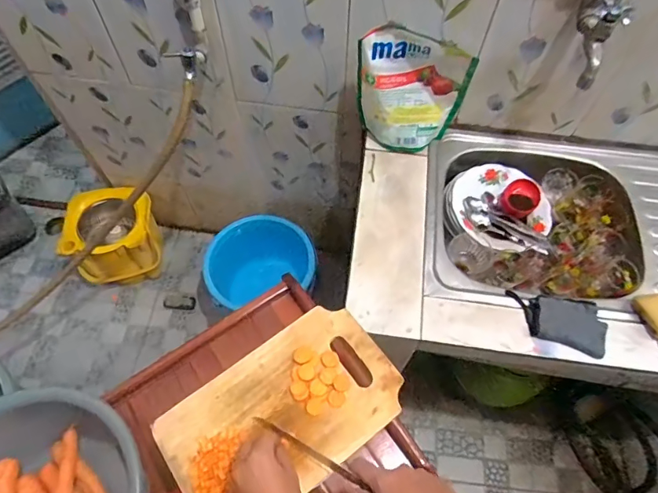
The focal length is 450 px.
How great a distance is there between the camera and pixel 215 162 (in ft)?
4.032

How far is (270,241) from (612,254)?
0.818 meters

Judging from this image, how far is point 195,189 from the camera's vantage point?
140.0cm

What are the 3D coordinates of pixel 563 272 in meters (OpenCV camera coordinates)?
(0.461, 0.050, 0.879)

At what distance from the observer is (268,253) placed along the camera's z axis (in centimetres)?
126.9

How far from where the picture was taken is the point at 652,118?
91.5 centimetres

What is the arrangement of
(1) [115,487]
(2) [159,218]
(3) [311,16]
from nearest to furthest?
(1) [115,487], (3) [311,16], (2) [159,218]

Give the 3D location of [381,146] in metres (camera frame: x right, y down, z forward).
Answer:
(0.109, -0.209, 0.932)

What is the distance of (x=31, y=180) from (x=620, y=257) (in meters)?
1.906

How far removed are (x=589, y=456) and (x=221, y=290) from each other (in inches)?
45.70

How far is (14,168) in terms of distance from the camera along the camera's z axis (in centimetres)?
178.7

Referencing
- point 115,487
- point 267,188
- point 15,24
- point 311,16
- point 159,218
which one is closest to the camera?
point 115,487

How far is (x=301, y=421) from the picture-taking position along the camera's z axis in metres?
0.567

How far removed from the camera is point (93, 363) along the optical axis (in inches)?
54.81

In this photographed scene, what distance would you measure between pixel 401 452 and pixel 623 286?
51.4cm

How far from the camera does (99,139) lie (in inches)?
49.29

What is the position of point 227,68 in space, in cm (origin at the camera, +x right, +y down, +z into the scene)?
(-21.2, -37.1, 93.2)

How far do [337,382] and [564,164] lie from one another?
0.706 meters

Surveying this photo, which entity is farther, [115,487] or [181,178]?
[181,178]

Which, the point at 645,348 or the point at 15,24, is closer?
the point at 645,348

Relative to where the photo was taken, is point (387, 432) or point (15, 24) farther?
point (15, 24)

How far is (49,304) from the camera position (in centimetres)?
144.3

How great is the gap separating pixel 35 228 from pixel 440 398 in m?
1.510
